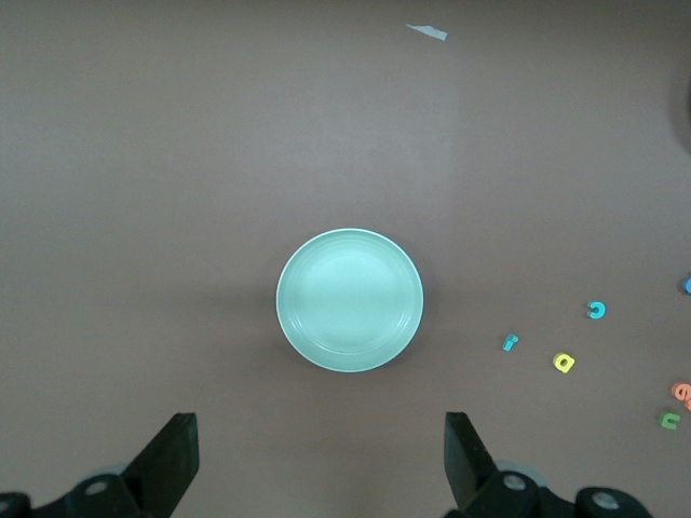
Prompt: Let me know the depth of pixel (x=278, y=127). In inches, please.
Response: Estimated at 22.0in.

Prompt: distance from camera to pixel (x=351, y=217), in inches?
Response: 22.7in, roughly.

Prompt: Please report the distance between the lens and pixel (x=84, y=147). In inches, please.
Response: Maybe 22.0in.

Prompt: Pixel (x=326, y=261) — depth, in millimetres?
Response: Close to 579mm.

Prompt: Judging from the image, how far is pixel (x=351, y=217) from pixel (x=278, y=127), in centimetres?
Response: Around 15.5cm, point to point.

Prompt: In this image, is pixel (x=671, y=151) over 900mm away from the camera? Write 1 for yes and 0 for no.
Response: 0

